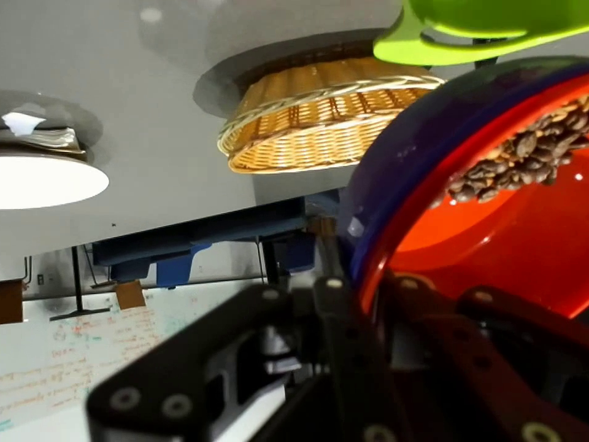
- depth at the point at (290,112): 37.2 cm.
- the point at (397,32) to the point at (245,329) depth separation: 11.7 cm.
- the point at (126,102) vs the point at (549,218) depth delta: 19.6 cm.
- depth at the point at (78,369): 387.3 cm.
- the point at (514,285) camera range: 22.2 cm.
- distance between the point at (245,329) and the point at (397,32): 17.6 cm.
